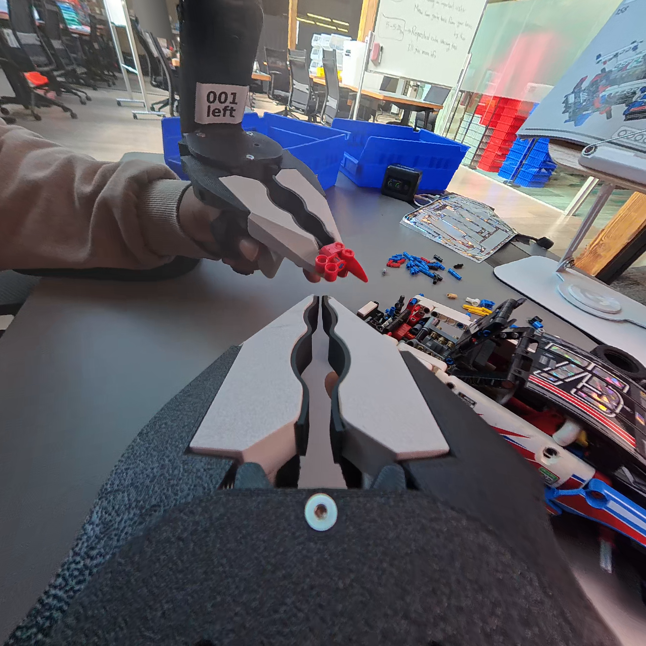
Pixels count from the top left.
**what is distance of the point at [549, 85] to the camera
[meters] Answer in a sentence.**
The point at [549, 85] is at a depth of 3.398 m.

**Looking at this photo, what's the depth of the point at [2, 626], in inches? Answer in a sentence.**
The point at [2, 626] is at a depth of 4.6 in.

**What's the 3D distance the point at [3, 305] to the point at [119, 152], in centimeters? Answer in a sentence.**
The segment joining the point at [3, 305] and the point at [119, 152] has a length of 327.6 cm.

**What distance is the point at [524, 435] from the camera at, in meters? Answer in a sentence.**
The distance from the camera to the point at [524, 435] is 0.168 m.

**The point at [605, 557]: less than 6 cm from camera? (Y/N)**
N

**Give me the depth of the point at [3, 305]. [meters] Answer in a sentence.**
In camera coordinates, the point at [3, 305] has a depth of 0.319 m.

